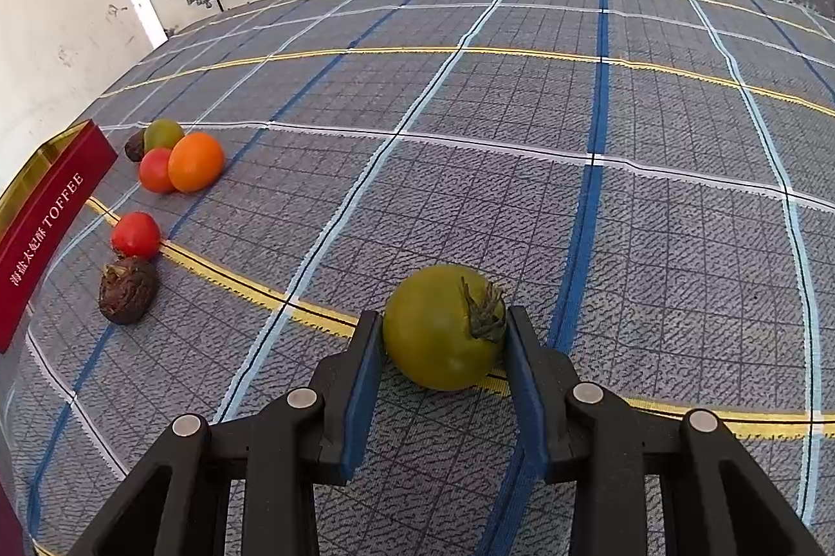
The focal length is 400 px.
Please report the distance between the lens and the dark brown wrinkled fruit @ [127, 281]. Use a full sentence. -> The distance from the camera to the dark brown wrinkled fruit @ [127, 281] is 14.9 centimeters.
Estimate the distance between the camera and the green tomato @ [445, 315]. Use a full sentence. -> The photo places the green tomato @ [445, 315] at a depth of 10.4 centimeters.
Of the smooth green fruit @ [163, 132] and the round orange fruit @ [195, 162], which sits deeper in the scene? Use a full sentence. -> Depth comparison of the smooth green fruit @ [163, 132] and the round orange fruit @ [195, 162]: the farther is the smooth green fruit.
